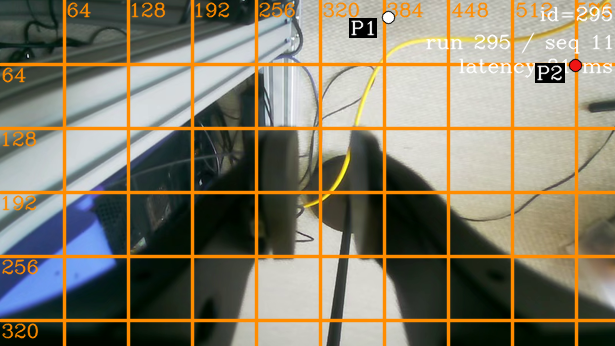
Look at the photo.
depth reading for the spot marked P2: 497 millimeters
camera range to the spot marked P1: 526 millimeters
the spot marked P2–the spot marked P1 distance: 324 millimeters
